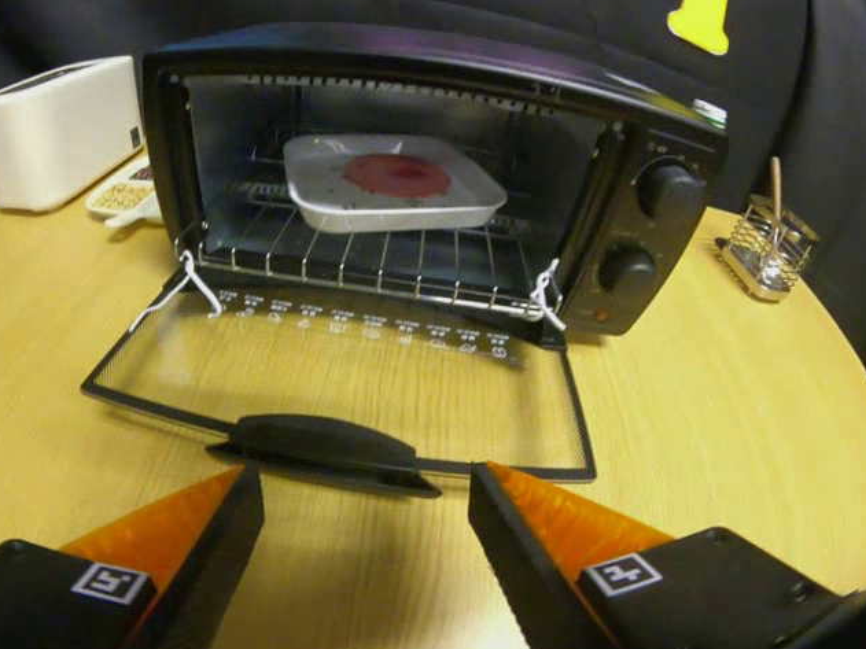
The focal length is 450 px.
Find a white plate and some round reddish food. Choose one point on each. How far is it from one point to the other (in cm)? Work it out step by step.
White plate: pixel (339, 207), depth ≈ 26.3 cm
Round reddish food: pixel (401, 176), depth ≈ 31.4 cm
Gap in the image plane ≈ 5.6 cm
Depth gap = 31.4 - 26.3 = 5.1 cm
Straight-line distance = sqrt(gap in the image plane^2 + depth gap^2) = sqrt(5.6^2 + 5.1^2) = 7.6 cm
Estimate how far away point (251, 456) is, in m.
0.191
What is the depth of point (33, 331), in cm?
27.0
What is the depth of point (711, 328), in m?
0.325
